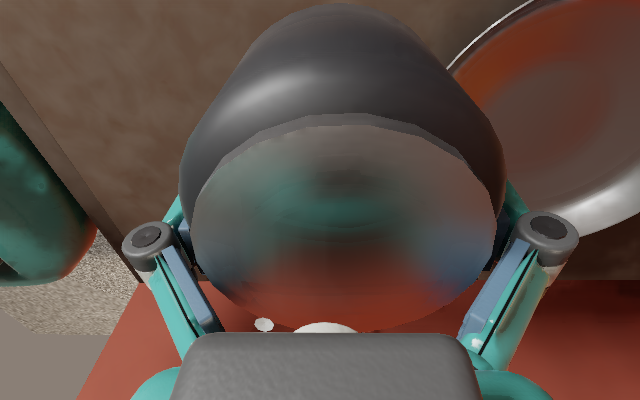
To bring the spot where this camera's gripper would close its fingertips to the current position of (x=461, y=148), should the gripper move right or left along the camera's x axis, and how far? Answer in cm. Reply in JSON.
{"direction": "right", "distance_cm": 2.4}

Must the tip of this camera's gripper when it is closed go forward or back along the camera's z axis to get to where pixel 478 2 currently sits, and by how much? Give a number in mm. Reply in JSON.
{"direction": "forward", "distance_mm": 175}

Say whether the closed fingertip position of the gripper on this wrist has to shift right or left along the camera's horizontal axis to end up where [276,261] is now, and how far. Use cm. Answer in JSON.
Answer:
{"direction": "left", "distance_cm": 1.9}

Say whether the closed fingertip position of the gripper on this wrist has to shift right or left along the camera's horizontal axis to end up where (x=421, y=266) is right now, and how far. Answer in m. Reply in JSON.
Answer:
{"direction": "right", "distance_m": 0.017}

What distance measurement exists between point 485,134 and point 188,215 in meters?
0.078

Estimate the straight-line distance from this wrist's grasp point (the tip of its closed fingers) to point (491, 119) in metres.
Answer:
0.323

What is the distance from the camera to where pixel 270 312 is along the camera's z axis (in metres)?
0.098

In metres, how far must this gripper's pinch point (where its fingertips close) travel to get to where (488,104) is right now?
0.312

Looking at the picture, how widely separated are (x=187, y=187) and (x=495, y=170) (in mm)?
76

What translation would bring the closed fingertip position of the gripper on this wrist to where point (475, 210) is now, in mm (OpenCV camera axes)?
(26, 13, -64)

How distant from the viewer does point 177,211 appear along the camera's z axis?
0.107 meters

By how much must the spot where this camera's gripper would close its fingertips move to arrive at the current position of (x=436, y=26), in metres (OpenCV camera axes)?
(0.108, -0.163, 0.190)

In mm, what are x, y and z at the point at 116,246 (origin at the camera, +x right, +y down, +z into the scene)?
(-364, 83, 583)

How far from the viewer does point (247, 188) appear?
6.8cm

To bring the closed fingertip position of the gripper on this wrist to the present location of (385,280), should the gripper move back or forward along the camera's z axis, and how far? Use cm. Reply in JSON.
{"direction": "back", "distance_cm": 5.1}

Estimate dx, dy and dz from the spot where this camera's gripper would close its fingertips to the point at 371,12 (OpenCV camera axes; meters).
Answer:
(0.009, -0.050, -0.031)

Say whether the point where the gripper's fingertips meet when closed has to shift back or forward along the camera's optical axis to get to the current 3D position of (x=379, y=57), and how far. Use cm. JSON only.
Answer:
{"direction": "back", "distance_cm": 6.9}

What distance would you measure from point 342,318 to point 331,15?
3.56 inches

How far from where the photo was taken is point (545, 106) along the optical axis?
36.8cm

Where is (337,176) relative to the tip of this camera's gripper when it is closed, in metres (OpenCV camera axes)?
(-0.004, 0.006, -0.071)
